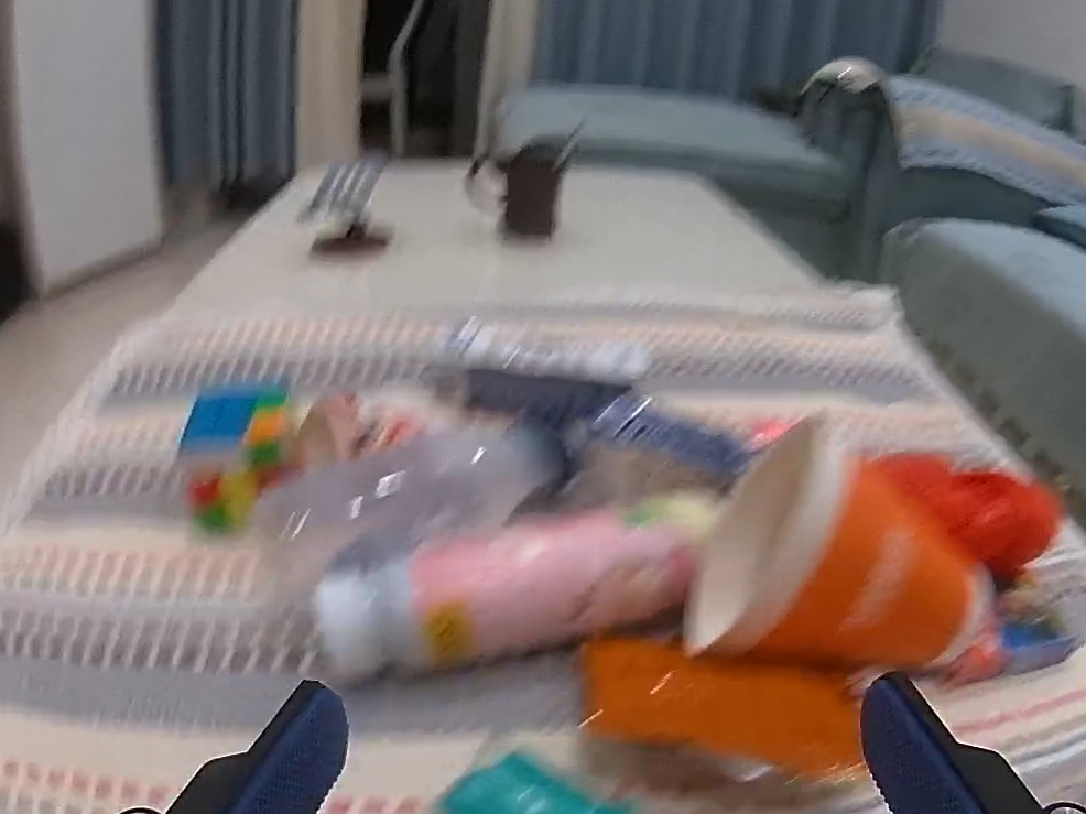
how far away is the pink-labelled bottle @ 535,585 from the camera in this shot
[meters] 0.257 meters
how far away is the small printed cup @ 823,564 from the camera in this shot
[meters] 0.235 meters
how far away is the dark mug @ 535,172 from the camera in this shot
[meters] 0.678 meters
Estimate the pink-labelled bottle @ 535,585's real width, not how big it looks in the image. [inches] 2.0 inches
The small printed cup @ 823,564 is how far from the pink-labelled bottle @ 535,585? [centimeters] 10.8 centimeters
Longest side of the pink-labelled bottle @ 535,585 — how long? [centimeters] 15.3 centimeters
